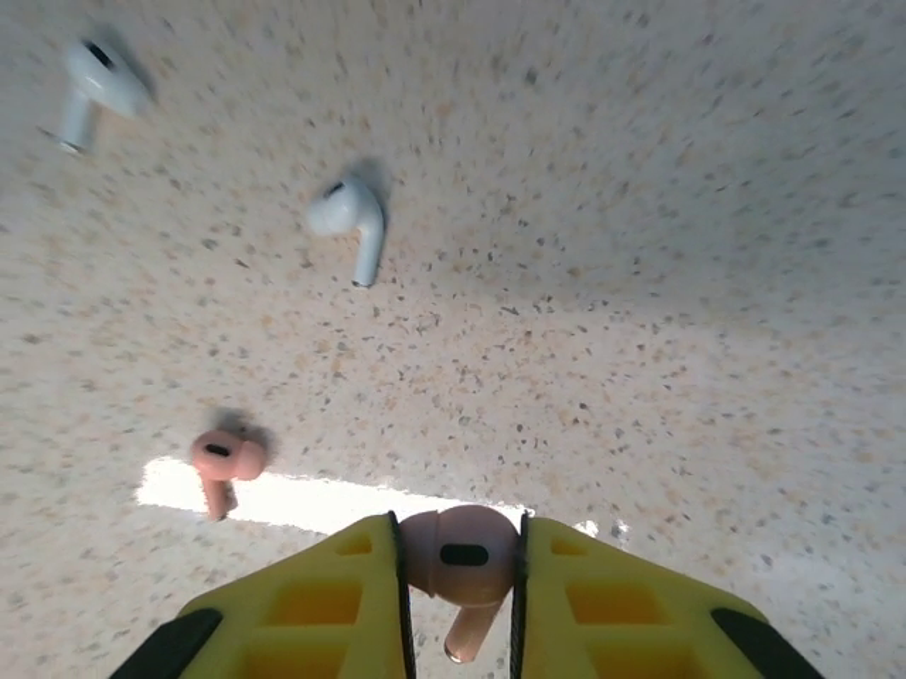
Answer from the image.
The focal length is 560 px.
Input: Would someone who claims the salmon-pink earbud seen at <224, 459> lies right of the image centre be mistaken?
Output: yes
Input: Which of the white earbud seen at <347, 205> or the salmon-pink earbud seen at <224, 459> has the larger y coordinate if y increases upward in the image?
Output: the white earbud
